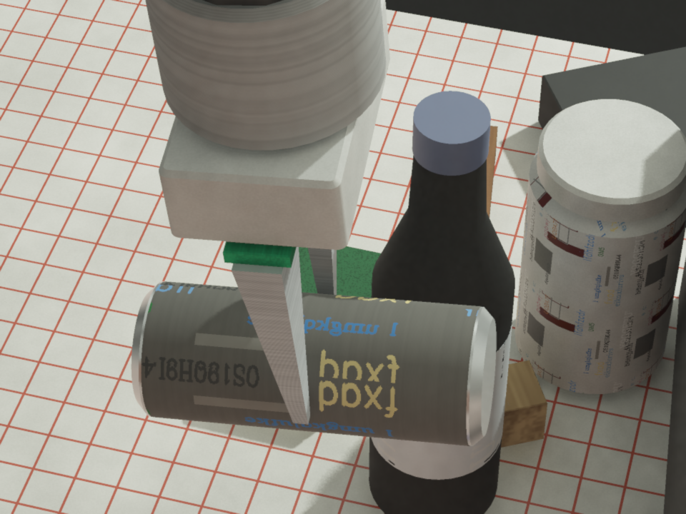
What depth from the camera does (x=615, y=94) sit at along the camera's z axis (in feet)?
3.635

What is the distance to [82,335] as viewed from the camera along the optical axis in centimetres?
103.8

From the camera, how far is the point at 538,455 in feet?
3.239

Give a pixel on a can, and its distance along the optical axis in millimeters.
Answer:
[348,365], 778 millimeters

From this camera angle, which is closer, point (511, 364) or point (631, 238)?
point (631, 238)

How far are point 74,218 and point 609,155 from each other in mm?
305

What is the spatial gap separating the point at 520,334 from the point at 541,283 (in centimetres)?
5.2

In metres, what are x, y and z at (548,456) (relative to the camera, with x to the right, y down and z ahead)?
(0.097, 0.094, 0.987)

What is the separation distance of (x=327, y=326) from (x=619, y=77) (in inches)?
15.20

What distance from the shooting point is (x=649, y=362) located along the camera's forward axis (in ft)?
3.291

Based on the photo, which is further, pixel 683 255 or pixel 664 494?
pixel 683 255

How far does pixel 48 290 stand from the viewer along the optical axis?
3.473ft

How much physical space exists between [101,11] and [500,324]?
431 millimetres

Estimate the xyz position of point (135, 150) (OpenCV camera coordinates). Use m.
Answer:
(-0.112, -0.057, 1.128)

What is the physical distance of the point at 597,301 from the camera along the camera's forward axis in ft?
3.139

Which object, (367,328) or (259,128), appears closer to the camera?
(259,128)

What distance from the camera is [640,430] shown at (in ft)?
3.271

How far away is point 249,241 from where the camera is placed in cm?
68.6
